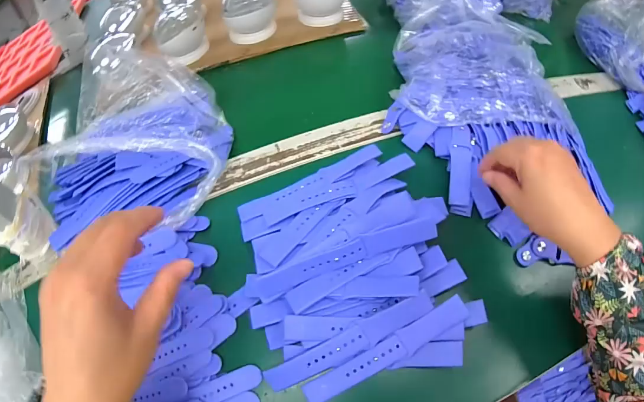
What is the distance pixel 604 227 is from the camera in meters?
0.207

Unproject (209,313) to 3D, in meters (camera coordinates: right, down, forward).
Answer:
(-0.106, 0.101, 0.315)

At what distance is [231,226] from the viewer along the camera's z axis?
36.3 cm

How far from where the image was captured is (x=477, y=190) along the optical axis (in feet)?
1.145

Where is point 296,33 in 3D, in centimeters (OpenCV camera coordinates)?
(-4.3, -25.3, 50.3)

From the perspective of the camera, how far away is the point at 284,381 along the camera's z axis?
0.282 metres

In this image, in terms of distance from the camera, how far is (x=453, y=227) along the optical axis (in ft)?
1.422

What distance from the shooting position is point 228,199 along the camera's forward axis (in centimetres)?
38.3

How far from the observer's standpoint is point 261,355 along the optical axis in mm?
303

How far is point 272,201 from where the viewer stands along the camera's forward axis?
36.8 centimetres

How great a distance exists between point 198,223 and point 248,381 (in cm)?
16.6

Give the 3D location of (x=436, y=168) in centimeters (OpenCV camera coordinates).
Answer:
(12.6, -3.9, 39.0)

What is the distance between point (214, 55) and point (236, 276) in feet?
1.114

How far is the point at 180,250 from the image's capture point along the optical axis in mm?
334
